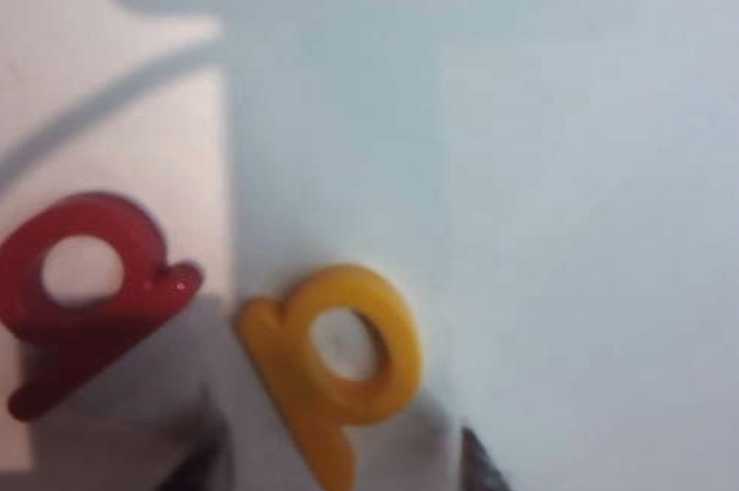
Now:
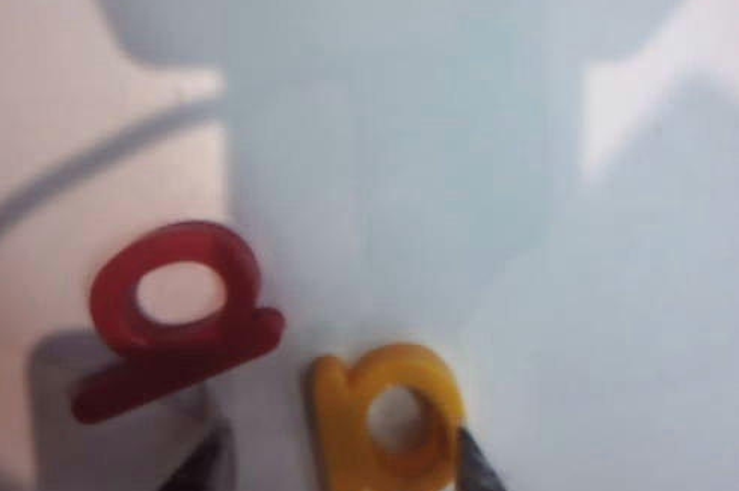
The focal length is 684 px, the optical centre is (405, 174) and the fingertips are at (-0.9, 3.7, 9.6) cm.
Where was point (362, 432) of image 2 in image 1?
[307, 364]
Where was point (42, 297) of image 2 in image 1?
out of view
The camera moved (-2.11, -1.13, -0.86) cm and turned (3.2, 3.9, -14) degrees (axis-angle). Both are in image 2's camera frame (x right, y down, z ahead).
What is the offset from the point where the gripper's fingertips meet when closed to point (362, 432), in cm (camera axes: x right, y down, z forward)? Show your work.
In image 1: (307, 364)
Lens distortion: small
Without the rotation = (307, 364) rotated by (-3.2, -3.9, 14) degrees = (208, 372)
Parallax in x = 208 − 362 = -154 px
Pixels from centre = 208 − 405 = -197 px
Depth = (focal length × move right − pixels from centre × move ahead) / parallax = (684 × (-2.11) − (-197) × (-0.86)) / (-154) = (-1443.24 − 169.42) / (-154) = -1612.66 / (-154) = 10.5 cm
Right of the camera = (x − centre x) × depth / focal length = (362 − 405) × 10.5 / 684 = -0.7 cm
Down from the camera = (y − centre y) × depth / focal length = (432 − 174) × 10.5 / 684 = 4.0 cm
Offset = (right, down, depth) − fingertips = (-0.7, 4.0, 10.5) − (-0.9, 3.7, 9.6) = (0.2, 0.3, 0.9) cm
Is that point where the fingertips would close? maybe
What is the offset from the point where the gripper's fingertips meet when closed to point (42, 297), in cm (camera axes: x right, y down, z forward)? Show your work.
In image 1: out of view, so can't triangulate
Depth ≈ 10.0 cm
Right of the camera = (x − centre x) × depth / focal length = (42 − 405) × 10.0 / 684 = -5.3 cm
Down from the camera = (y − centre y) × depth / focal length = (297 − 174) × 10.0 / 684 = 1.8 cm
Offset = (right, down, depth) − fingertips = (-5.3, 1.8, 10.0) − (-0.9, 3.7, 9.6) = (-4.4, -1.9, 0.4) cm
Is that point where the fingertips would close? maybe
